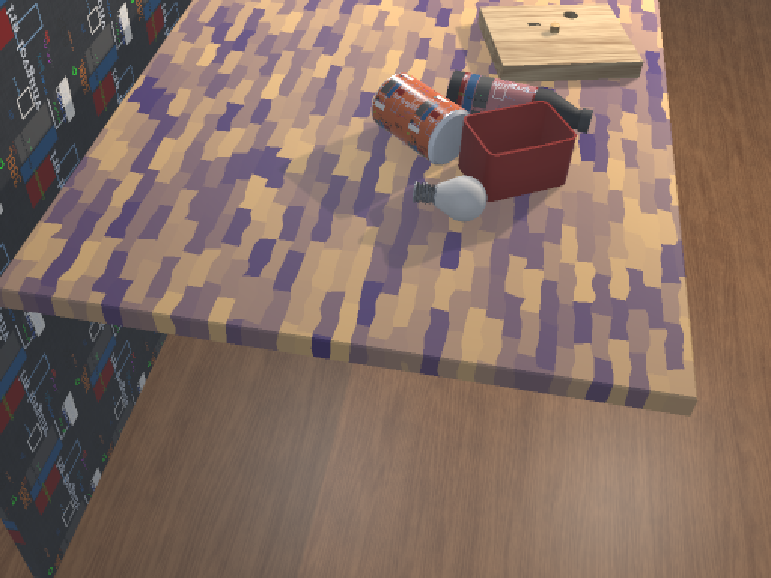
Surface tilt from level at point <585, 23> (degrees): 1
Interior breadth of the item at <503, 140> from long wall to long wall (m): 0.077
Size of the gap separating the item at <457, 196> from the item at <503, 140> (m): 0.014
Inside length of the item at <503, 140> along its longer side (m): 0.109
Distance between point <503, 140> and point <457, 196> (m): 0.155
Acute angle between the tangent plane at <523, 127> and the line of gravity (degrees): 0
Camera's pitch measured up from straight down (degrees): 44
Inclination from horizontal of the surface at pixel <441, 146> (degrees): 90
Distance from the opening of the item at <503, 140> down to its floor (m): 0.065
